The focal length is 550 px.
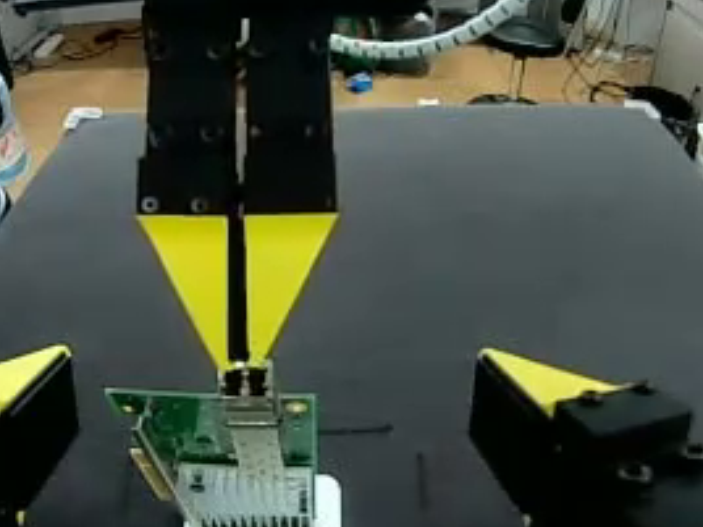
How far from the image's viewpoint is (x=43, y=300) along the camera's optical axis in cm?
36.9

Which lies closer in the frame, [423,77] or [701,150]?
[701,150]

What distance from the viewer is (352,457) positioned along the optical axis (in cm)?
30.4

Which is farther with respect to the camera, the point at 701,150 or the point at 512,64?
the point at 512,64

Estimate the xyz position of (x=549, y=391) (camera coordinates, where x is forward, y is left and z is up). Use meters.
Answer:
(0.092, -0.035, -0.024)

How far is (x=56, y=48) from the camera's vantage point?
2.557 m

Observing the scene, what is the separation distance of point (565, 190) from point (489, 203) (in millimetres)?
80

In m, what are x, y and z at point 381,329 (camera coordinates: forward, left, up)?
(0.372, -0.021, -0.045)

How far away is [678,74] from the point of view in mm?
1687

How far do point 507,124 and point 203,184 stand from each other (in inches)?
19.52

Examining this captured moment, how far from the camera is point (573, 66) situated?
240.6 centimetres

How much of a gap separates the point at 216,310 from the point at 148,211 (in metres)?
0.029

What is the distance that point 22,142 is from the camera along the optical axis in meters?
1.687

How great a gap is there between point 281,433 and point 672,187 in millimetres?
481

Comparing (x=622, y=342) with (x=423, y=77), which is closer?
(x=622, y=342)

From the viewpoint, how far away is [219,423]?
0.171 metres

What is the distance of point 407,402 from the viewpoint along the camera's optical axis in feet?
1.086
